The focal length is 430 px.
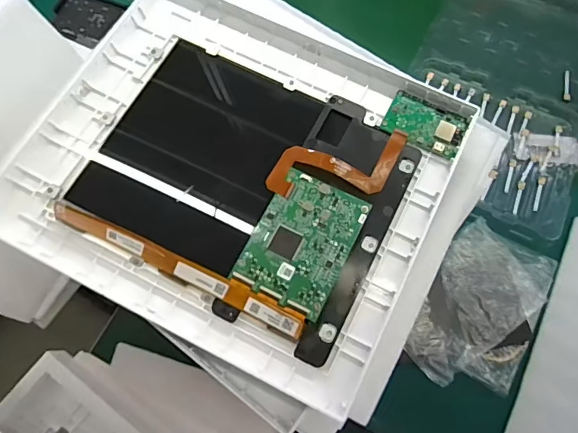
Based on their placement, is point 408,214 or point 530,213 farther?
point 530,213

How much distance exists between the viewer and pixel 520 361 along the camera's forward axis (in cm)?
57.1

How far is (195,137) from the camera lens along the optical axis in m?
1.00

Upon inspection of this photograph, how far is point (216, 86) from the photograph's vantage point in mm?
894

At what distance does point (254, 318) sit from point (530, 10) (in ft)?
2.51

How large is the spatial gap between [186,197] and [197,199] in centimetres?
2.7

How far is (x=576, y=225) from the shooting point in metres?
0.61

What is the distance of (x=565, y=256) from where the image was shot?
0.60 meters

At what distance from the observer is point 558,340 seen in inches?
22.55

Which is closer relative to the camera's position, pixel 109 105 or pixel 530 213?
pixel 109 105

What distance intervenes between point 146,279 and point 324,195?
0.466ft

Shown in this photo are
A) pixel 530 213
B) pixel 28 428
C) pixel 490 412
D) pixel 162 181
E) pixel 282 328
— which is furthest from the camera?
pixel 162 181

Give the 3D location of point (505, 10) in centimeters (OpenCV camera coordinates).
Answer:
(39.7, -37.9, 73.1)

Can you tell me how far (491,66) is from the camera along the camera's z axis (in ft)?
2.30

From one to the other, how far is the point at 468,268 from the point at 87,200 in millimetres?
854

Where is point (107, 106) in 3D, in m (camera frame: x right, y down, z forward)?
(-0.147, -0.091, 0.374)

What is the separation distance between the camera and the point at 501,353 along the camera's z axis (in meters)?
0.57

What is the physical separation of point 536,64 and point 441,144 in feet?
1.75

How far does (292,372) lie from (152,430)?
6.97 inches

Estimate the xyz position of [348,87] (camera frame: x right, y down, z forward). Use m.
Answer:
(0.051, -0.109, 0.356)

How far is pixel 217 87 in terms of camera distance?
89.3 centimetres

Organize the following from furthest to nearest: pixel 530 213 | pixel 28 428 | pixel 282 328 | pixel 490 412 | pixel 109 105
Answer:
pixel 530 213 → pixel 490 412 → pixel 28 428 → pixel 109 105 → pixel 282 328

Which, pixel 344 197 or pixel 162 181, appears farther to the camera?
pixel 162 181
